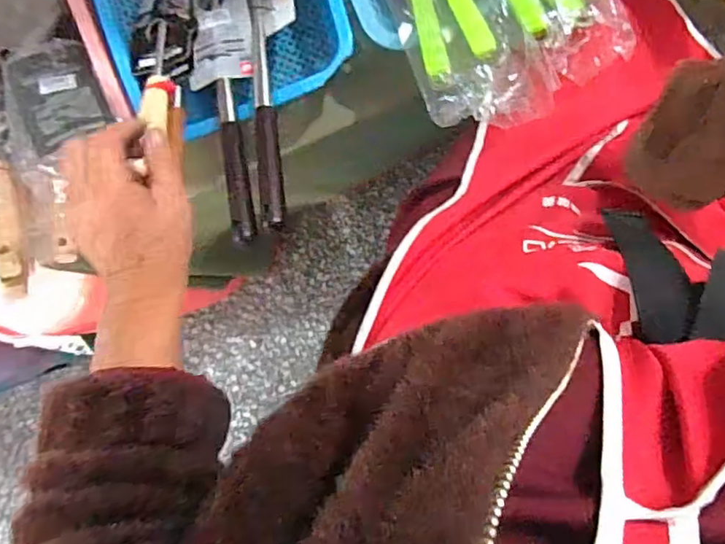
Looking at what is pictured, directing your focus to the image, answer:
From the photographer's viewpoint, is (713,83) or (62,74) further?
(62,74)

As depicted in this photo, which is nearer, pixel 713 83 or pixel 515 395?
pixel 515 395

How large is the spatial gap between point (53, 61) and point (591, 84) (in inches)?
21.45

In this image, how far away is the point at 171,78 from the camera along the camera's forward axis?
59.4cm

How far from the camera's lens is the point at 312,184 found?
1130 millimetres

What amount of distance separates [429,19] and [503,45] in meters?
0.075

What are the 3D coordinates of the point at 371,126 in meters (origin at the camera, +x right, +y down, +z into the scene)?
(0.023, -0.276, 1.070)

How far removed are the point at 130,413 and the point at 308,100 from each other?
37.9 centimetres

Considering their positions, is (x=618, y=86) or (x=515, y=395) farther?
(x=618, y=86)

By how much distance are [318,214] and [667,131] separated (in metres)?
0.822

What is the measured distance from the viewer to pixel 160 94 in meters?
0.572

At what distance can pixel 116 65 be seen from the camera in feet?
2.052

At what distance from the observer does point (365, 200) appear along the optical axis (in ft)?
3.631

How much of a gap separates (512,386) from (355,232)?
3.104 ft

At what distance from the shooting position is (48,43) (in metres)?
0.652

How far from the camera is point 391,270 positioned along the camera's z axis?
0.434 meters

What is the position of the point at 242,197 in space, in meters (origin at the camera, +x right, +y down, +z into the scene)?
(-0.103, -0.071, 0.549)

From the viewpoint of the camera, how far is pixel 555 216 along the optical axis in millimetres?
401

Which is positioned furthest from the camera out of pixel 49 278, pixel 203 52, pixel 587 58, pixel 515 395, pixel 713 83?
pixel 49 278

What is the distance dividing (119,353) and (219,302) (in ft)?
2.587

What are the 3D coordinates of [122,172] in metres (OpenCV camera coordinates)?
(-0.159, -0.072, 0.428)

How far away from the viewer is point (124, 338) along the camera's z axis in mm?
425

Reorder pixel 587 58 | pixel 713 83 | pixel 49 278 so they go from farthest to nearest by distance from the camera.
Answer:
1. pixel 49 278
2. pixel 587 58
3. pixel 713 83
